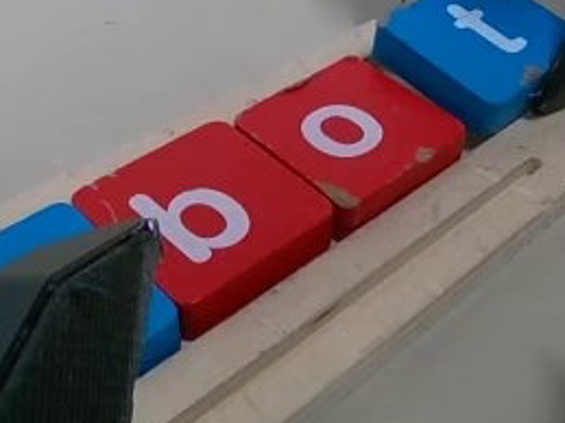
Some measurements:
Operator: what depth is the spot at pixel (199, 347) at
No need to be exact.
Robot: 13 centimetres
Operator: Between the spot at pixel (363, 158) and the spot at pixel (225, 419), which is nearer the lens?
Robot: the spot at pixel (225, 419)
Operator: Depth to the spot at pixel (474, 203), please. No need to be exact.
Robot: 15 centimetres
